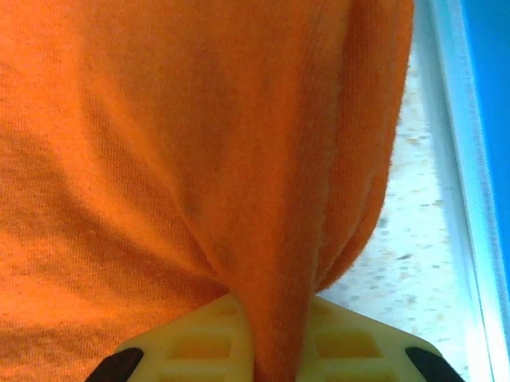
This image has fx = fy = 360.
> hmm, the orange fabric located at [185, 114]... left of my hand or right?
Left
> Compute the depth of the orange fabric located at [185, 114] in camera coordinates. (Unit: cm)
10.2cm
